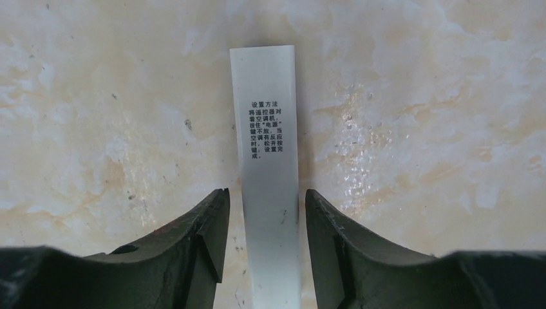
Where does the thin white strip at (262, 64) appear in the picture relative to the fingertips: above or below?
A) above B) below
A
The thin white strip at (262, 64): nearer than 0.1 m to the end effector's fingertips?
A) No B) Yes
B
